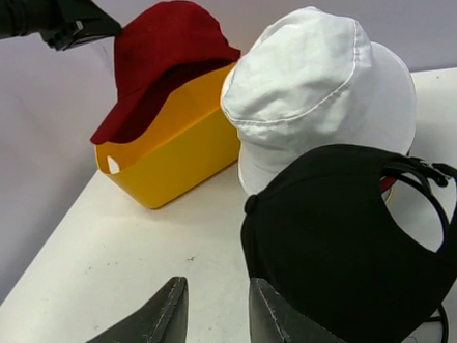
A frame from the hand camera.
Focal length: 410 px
the white hat at [314, 85] L/R of the jaws ... right
jaw tips to the white hat at [314, 85] forward along the gripper's pointing direction (inches) ... 10.6
